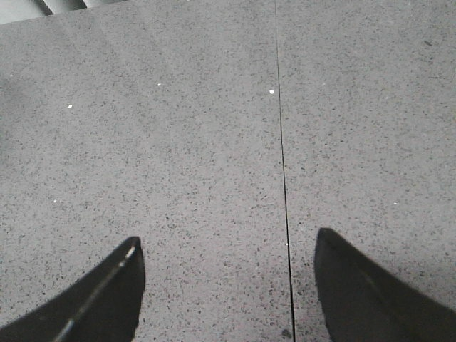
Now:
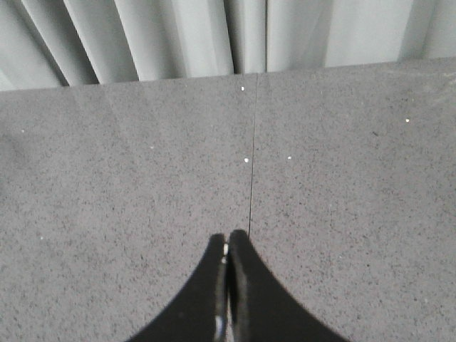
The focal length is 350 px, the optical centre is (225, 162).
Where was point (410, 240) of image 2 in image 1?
out of view
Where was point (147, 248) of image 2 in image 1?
[171, 206]
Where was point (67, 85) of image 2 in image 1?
[50, 14]
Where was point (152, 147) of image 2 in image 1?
[159, 83]
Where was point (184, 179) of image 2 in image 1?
[201, 121]
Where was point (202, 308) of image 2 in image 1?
on the gripper
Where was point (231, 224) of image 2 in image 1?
[262, 173]
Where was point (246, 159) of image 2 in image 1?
[271, 91]
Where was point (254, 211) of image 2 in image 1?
[287, 154]
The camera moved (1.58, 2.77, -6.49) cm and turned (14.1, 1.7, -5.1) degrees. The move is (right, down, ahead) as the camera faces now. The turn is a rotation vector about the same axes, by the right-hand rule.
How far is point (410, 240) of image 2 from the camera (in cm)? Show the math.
Same point in image 1: out of view, so can't triangulate
Depth ≈ 36.6 cm
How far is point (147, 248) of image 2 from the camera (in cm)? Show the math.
Same point in image 1: (171, 206)
Lens distortion: small
With the camera's turn undone = (171, 206) rotated by (-14.1, -1.7, 5.1) degrees = (149, 293)
Parallax in y = 293 - 248 = 45 px
Pixels from centre = 293 - 162 = 131 px
Depth = (focal length * move down - pixels from centre * move ahead) / parallax = (350 * 2.77 - 131 * (-6.49)) / 45 = (969.5 - (-850.19)) / 45 = 1819.69 / 45 = 40.4 cm
